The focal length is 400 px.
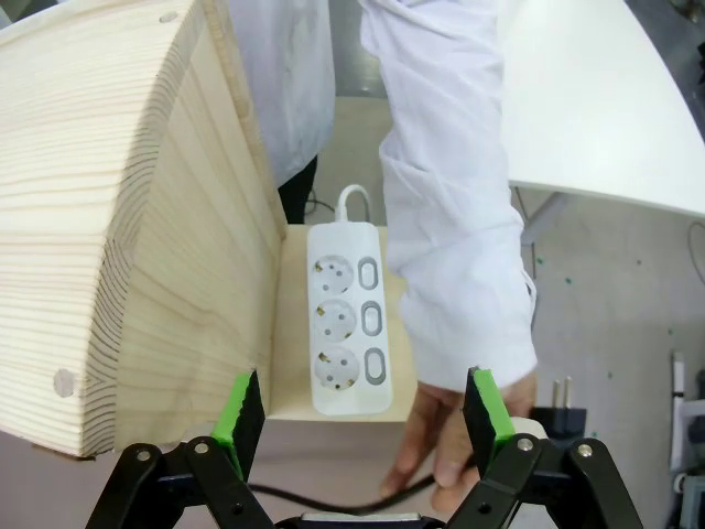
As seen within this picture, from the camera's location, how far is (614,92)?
0.593 m

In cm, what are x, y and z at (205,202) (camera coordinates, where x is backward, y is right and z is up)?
(-18.1, -7.1, 3.4)

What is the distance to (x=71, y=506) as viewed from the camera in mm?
348

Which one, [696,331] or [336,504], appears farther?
[696,331]

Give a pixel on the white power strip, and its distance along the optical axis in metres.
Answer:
[350,320], 0.350 metres

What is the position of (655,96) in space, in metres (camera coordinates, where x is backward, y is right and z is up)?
(-0.604, 0.638, 0.372)

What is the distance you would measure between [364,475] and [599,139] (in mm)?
616

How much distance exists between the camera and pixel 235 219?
0.234 metres

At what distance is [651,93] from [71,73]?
936 millimetres

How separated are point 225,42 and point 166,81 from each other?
6.2 centimetres

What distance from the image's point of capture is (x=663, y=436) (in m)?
1.193

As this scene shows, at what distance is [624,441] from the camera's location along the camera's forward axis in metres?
1.195

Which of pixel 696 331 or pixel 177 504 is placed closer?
pixel 177 504

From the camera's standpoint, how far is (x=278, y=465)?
38.5 cm

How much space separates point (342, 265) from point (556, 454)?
11.39 inches

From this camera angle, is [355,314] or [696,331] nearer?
[355,314]

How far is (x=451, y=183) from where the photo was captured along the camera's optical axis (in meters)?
0.250

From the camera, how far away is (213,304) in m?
0.200
